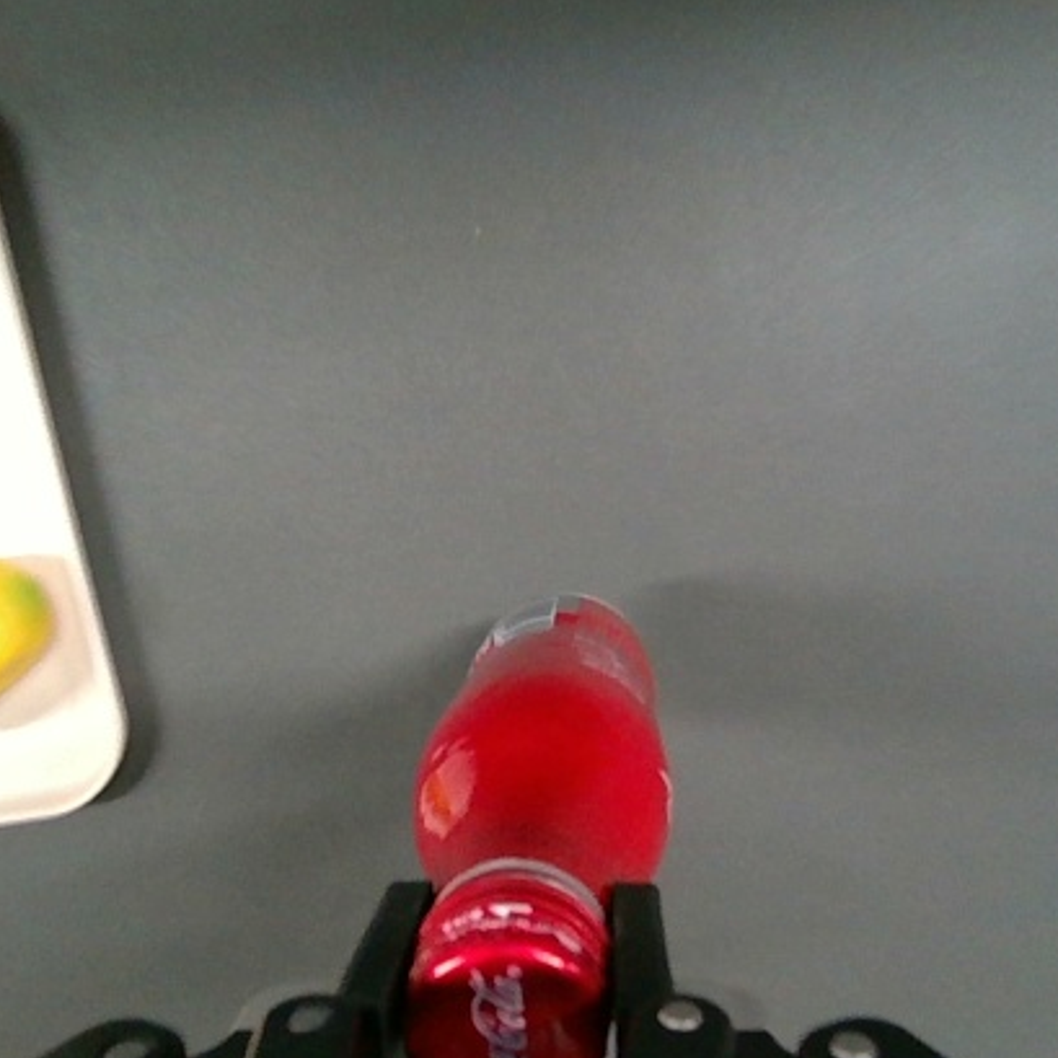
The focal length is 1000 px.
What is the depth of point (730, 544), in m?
0.36
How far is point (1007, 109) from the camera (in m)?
0.33
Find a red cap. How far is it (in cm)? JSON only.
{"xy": [510, 1015], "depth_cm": 12.2}
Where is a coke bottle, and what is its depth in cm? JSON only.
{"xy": [544, 795], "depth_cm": 16.5}
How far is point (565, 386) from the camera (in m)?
0.35
